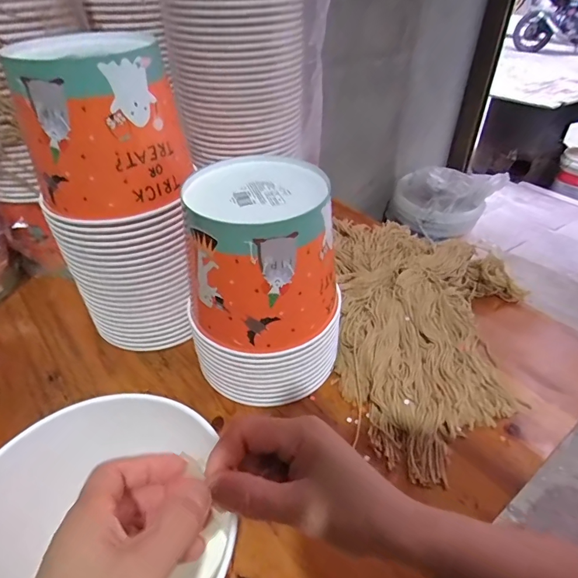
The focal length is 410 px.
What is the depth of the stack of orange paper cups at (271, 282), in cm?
42.7
